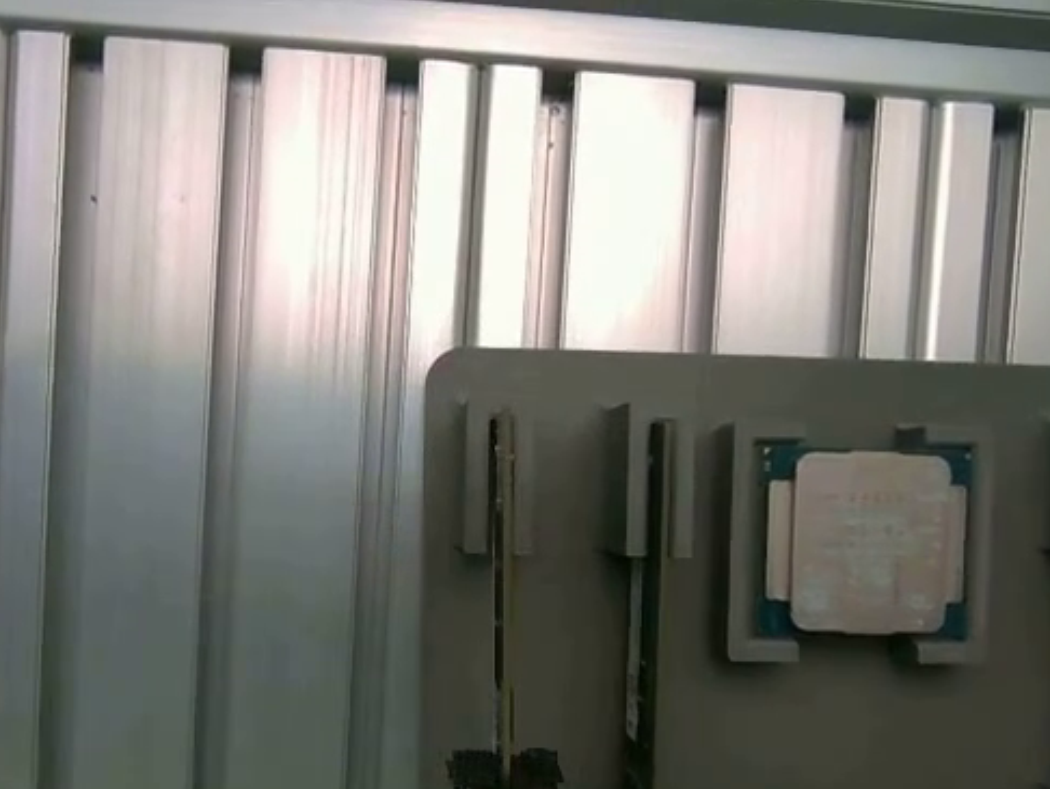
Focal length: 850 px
I'm about to grab the square silver processor chip. How wide is it? A rough figure will do. Answer: 0.04 m
Estimate the camera's range to the square silver processor chip. A rough figure will do. Answer: 0.20 m
